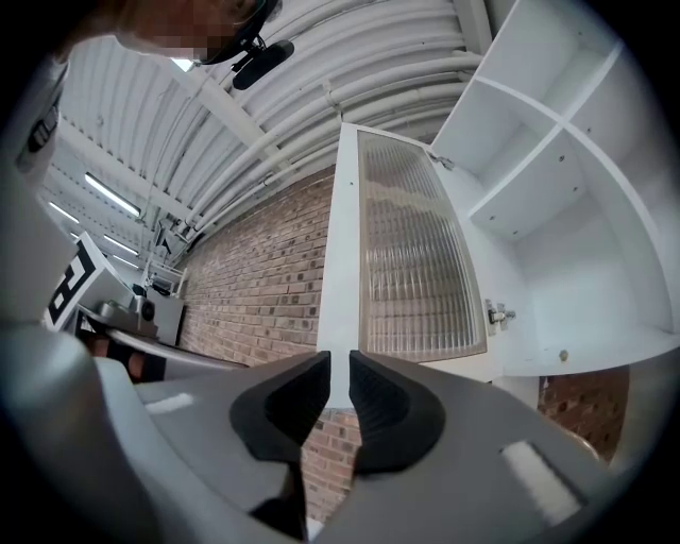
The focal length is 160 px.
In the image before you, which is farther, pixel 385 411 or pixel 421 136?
pixel 421 136

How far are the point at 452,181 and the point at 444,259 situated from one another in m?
0.29

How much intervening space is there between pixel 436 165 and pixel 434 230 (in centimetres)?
27.3

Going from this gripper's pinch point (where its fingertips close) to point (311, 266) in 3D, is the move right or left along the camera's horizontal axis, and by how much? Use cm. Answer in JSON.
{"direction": "left", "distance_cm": 13.5}

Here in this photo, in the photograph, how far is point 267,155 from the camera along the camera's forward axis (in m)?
1.20

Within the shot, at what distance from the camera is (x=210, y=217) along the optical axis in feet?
5.38

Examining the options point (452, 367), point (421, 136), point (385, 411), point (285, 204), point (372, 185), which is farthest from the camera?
point (285, 204)

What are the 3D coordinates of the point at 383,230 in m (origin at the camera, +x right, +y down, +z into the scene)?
(0.065, -0.059, 0.233)

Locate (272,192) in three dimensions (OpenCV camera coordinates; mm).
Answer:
(-673, -762, 1446)

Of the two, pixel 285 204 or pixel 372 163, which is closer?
pixel 372 163

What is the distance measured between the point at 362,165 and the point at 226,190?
2229mm

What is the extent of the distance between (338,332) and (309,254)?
2.323ft

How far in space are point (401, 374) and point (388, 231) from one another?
0.20 m

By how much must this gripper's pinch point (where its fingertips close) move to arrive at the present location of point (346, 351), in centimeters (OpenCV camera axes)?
(1.4, 3.2, 4.7)

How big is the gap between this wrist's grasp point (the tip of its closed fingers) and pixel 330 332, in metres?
0.06

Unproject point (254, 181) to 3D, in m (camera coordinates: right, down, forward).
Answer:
(-0.774, -0.797, 1.246)

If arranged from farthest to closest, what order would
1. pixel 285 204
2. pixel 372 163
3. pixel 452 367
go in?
1. pixel 285 204
2. pixel 372 163
3. pixel 452 367

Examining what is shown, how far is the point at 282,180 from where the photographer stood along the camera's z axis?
1.30 m

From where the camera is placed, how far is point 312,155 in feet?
3.44

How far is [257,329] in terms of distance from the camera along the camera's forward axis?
81.1 centimetres

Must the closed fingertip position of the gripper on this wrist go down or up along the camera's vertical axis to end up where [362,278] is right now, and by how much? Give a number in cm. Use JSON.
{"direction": "up", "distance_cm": 4.1}

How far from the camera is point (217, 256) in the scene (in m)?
1.55

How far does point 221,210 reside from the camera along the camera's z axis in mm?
1572

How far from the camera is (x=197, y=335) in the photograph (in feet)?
3.86

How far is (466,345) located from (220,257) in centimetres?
197.4

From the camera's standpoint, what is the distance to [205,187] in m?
1.65
